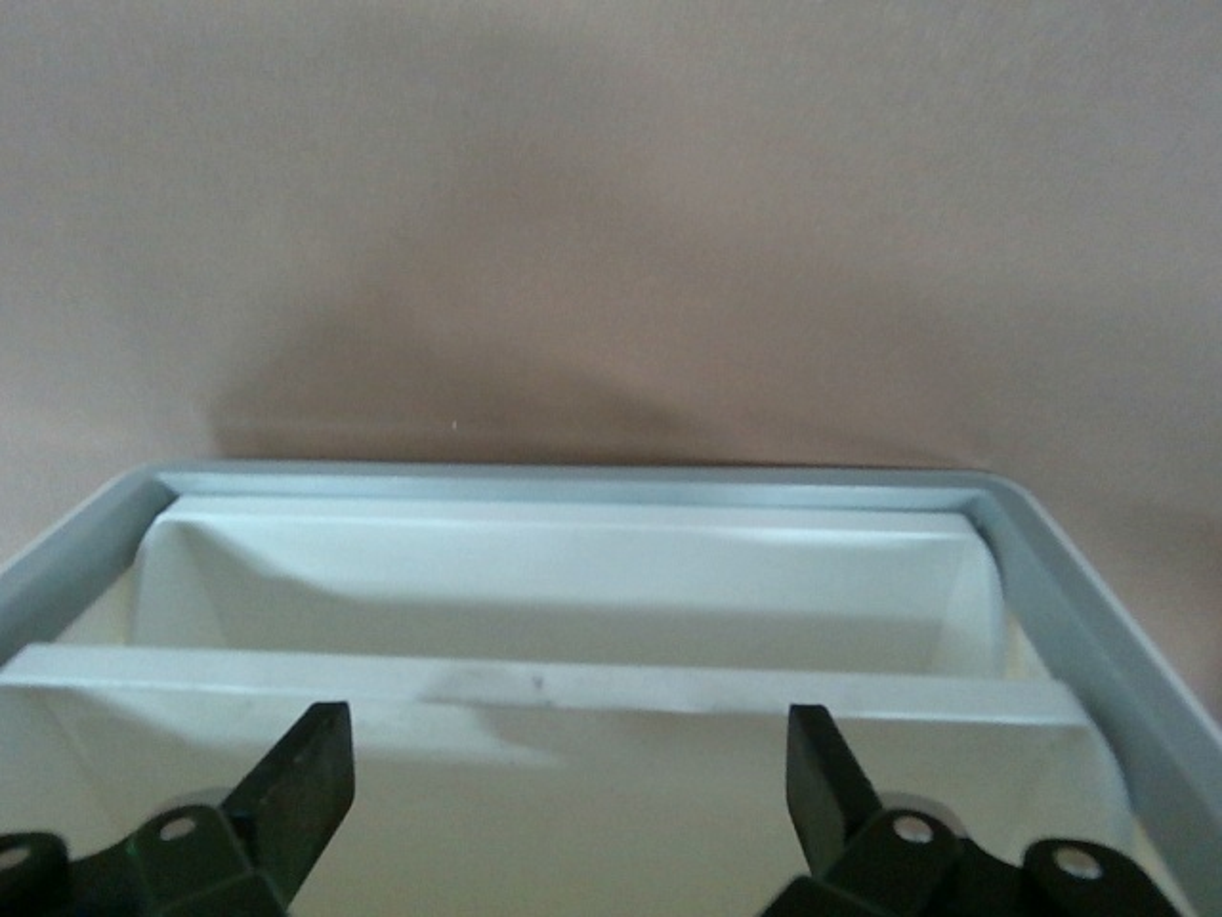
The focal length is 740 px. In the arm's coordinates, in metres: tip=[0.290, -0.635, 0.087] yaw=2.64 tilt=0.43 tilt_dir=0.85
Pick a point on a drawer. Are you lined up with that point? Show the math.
Drawer: pixel (575, 575)
Spot straight below the gripper: (573, 732)
Error right in the image ≈ -0.008 m
Error up in the image ≈ -0.006 m (as if seen from straight overhead; perspective puts the point's pixel above the landing spot)
Image right, in the arm's axes = (cos(yaw), sin(yaw)) = (cos(2.64), sin(2.64)) = (-0.877, 0.481)
Image up, in the arm's axes = (-sin(yaw), cos(yaw)) = (-0.481, -0.877)
Move = error right × image right + error up × image up = -0.008 × (-0.877, 0.481) + (-0.006) × (-0.481, -0.877) = (0.010, 0.001) m
New position = tip + move = (0.290, -0.635) + (0.010, 0.001) = (0.300, -0.634) m
Distance to move = √(0.010² + 0.001²) = 0.010 m
Lined up (within 0.02 m)? 0.010 < 0.02, so yes
